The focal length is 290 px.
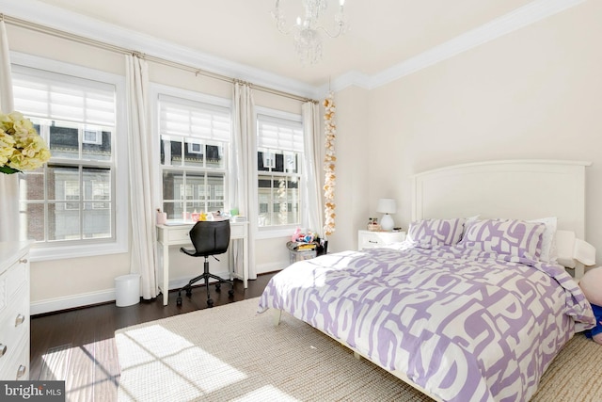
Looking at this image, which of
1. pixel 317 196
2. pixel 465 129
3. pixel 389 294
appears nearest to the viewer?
pixel 389 294

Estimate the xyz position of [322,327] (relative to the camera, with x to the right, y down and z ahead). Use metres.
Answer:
(0.14, 0.85, 1.95)

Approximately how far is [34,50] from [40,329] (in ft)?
8.76

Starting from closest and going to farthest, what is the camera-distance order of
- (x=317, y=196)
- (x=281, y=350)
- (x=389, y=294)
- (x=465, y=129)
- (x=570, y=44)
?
1. (x=389, y=294)
2. (x=281, y=350)
3. (x=570, y=44)
4. (x=465, y=129)
5. (x=317, y=196)

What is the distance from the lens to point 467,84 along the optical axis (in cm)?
341

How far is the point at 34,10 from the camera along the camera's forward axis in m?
2.78

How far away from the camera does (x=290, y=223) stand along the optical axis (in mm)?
4820

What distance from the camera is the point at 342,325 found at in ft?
5.86

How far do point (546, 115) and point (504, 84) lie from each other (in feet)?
1.81

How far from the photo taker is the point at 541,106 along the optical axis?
286 centimetres

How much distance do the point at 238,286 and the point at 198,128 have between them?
7.12 feet

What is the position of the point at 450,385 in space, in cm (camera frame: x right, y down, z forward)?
(66, 81, 126)

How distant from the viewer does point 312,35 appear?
2.38m

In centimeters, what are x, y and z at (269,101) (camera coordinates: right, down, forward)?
(-49, -155, 447)

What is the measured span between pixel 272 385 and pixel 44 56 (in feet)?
12.1

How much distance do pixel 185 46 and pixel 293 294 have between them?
3.26m

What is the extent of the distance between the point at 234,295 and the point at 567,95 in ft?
13.2

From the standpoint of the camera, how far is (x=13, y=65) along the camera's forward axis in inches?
109

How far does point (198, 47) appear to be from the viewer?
359cm

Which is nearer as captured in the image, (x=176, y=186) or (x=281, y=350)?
(x=281, y=350)

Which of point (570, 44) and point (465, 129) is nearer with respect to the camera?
point (570, 44)

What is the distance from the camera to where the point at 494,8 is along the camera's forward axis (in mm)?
2898

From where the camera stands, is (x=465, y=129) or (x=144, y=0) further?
(x=465, y=129)
